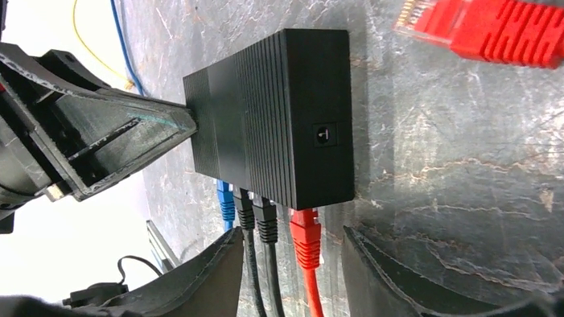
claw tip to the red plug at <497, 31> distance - 0.101 meters
